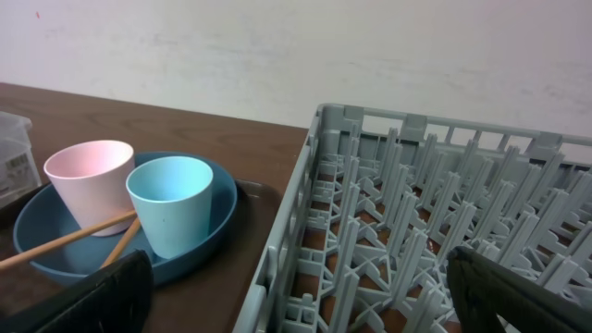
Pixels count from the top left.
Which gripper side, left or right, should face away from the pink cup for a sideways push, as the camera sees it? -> Right
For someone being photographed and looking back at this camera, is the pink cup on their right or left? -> Right
